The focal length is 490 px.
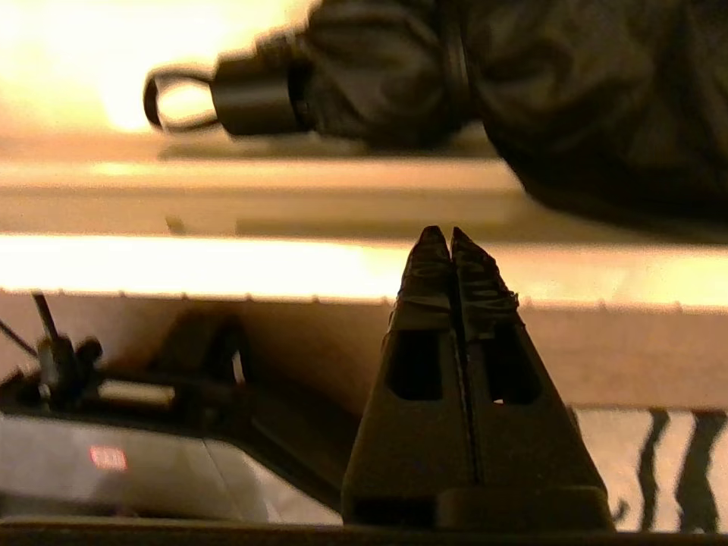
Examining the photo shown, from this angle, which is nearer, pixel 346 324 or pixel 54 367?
pixel 54 367

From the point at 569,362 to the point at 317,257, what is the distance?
538mm

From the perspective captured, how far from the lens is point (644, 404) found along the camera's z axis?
0.610m

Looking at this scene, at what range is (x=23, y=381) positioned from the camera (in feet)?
1.543

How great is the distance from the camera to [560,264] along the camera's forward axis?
14.9cm

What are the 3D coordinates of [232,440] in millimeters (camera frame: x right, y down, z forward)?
(-111, 143, 424)

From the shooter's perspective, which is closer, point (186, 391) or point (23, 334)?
point (186, 391)

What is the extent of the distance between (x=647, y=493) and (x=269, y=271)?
716mm

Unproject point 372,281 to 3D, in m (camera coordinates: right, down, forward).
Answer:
(0.003, 0.003, 0.168)

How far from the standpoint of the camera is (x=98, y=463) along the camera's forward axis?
44.9cm

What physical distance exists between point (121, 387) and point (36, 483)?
4.24 inches

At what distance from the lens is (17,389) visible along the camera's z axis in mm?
465

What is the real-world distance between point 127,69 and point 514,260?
0.713 ft

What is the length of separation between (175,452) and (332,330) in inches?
10.00

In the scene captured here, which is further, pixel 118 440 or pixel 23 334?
pixel 23 334

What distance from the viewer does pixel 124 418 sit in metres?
0.445

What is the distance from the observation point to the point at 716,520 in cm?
65.1

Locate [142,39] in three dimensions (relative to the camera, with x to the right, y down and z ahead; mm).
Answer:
(-108, -114, 247)

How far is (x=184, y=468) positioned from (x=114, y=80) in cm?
32.2

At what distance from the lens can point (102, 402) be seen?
18.28 inches

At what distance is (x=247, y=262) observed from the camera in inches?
6.82
